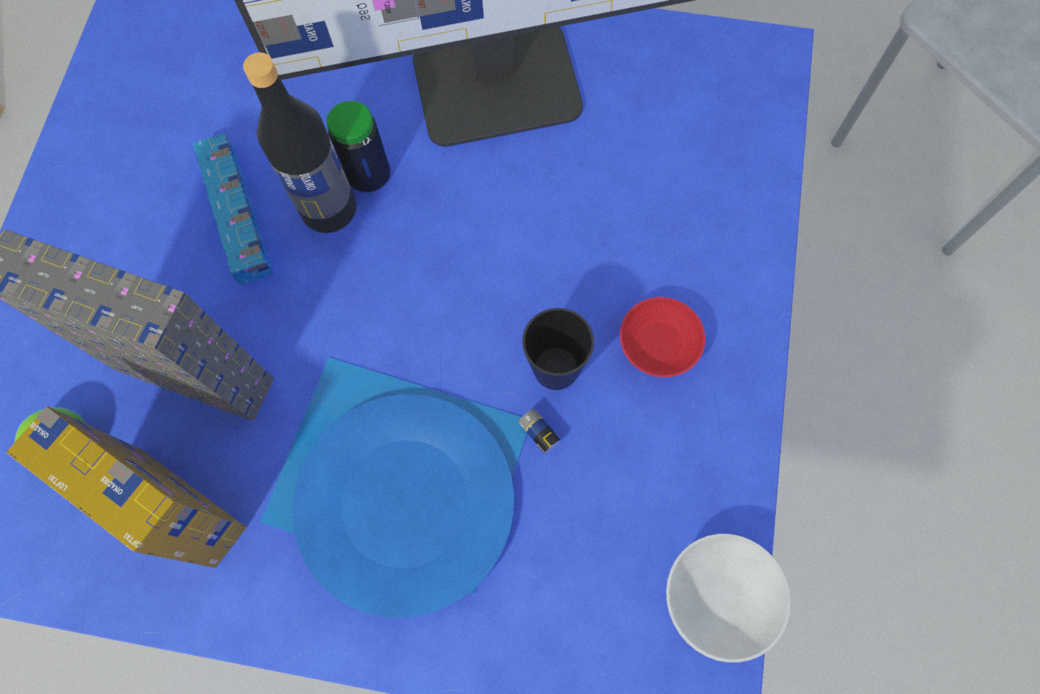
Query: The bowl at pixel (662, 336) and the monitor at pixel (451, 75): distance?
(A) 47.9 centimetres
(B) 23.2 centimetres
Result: A
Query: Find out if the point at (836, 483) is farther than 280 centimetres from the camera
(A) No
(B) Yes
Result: A
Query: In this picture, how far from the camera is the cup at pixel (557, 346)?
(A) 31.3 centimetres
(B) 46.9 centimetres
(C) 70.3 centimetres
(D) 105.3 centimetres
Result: D
